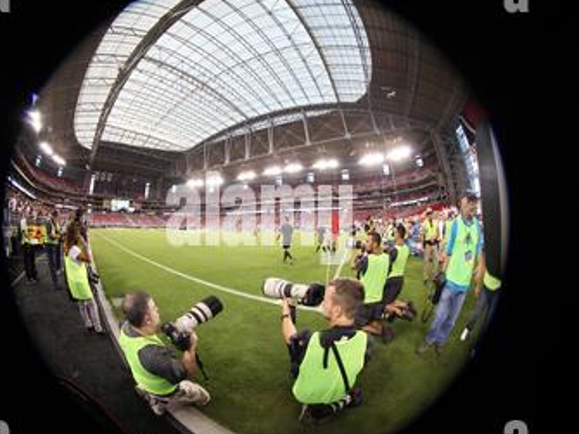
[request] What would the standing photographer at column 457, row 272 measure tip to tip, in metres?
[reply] 1.75
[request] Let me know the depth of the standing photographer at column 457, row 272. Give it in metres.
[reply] 4.34
